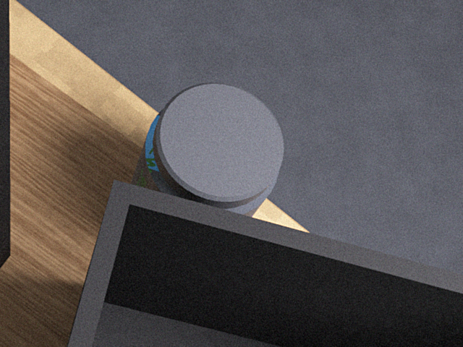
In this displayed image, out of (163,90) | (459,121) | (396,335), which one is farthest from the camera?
(459,121)

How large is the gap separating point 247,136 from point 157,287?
0.315ft

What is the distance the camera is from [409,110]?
1515 millimetres

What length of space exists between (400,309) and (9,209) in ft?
0.652

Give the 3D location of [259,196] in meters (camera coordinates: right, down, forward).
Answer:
(0.015, 0.012, 0.461)

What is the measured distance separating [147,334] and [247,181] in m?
0.128

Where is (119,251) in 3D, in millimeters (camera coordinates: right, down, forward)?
(-56, 39, 420)

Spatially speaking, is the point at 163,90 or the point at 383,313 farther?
the point at 163,90

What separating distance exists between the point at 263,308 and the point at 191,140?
10.0cm

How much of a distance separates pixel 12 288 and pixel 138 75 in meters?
0.938

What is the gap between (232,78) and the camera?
4.767ft

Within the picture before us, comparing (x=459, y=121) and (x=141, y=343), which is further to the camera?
(x=459, y=121)

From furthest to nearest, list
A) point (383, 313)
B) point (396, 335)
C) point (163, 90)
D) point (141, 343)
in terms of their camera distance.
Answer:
point (163, 90) > point (141, 343) > point (396, 335) > point (383, 313)

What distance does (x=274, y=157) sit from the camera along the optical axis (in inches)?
17.85

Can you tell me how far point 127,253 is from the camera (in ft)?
1.377

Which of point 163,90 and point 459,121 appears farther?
point 459,121

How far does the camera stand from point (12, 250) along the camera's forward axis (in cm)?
51.3

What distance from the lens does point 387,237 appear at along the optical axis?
1405 millimetres

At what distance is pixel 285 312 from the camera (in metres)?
0.459

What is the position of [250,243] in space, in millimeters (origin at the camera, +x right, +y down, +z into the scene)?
(9, 31, 375)

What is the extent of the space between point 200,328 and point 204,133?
0.136 m

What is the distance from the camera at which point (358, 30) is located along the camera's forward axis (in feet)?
5.108

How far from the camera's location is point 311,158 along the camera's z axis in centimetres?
142.9
